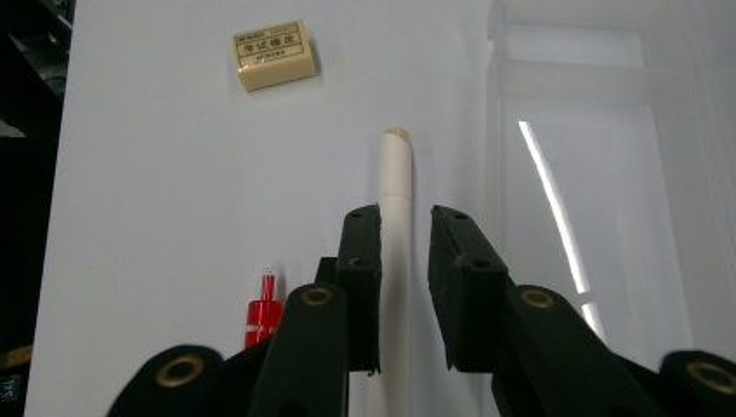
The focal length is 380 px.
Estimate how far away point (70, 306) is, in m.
0.137
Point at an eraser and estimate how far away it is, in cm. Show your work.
Pixel: (275, 58)
Edges: (237, 64), (310, 46)
Size in pixels = √((310 - 237)² + (64 - 46)²) = 75 px
Physical size ≈ 3.1 cm
Distance from the camera = focal length · physical size / size in pixels = 380 · 3.1 / 75 = 15.7 cm
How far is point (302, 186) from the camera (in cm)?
14.9
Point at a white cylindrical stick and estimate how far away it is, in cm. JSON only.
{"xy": [389, 393], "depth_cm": 9.9}
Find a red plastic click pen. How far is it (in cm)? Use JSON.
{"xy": [264, 308], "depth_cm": 12.3}
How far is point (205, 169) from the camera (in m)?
0.154
